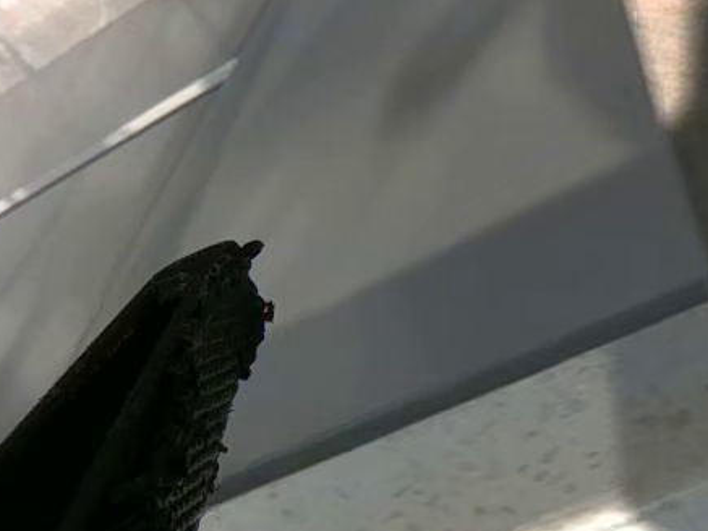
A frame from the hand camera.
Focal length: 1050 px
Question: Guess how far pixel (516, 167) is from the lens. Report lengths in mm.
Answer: Pixel (516, 167) is at a depth of 309 millimetres.

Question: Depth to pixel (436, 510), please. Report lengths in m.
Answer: The camera sees pixel (436, 510) at a depth of 0.183 metres.

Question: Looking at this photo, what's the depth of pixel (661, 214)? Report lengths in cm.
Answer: The distance from the camera to pixel (661, 214) is 24.4 centimetres.

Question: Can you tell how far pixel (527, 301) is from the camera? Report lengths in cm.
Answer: Pixel (527, 301) appears at a camera distance of 25.3 centimetres.

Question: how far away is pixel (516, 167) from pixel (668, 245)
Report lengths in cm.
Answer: As the crow flies, pixel (668, 245) to pixel (516, 167) is 8.3 centimetres.

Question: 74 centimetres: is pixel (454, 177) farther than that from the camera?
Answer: No

